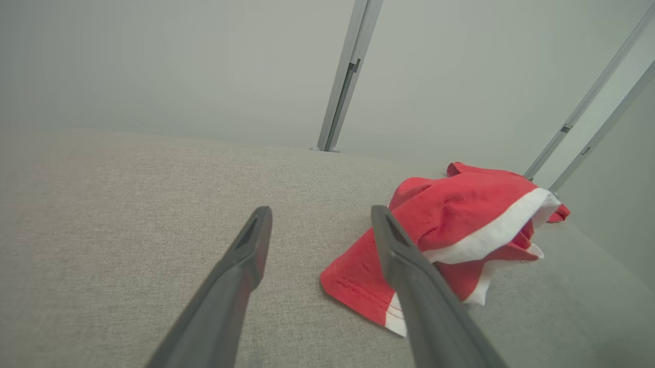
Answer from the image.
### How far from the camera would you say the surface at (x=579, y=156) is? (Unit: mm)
roughly 1002 millimetres

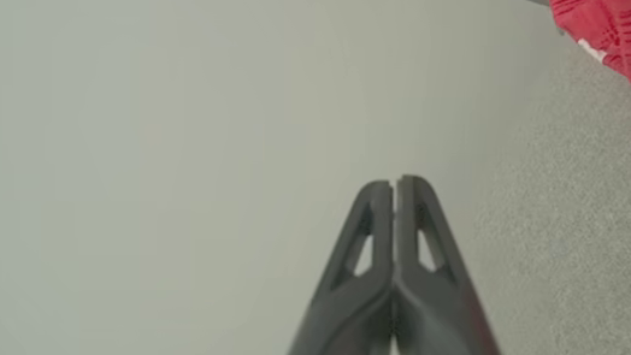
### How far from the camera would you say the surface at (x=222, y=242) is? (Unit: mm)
roughly 891 millimetres

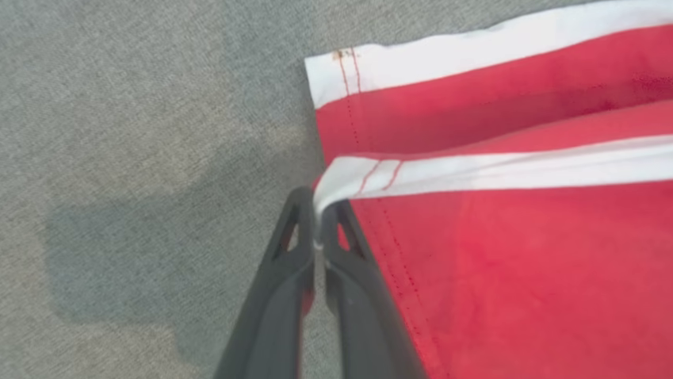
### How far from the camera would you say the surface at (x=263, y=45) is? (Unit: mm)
roughly 151 millimetres

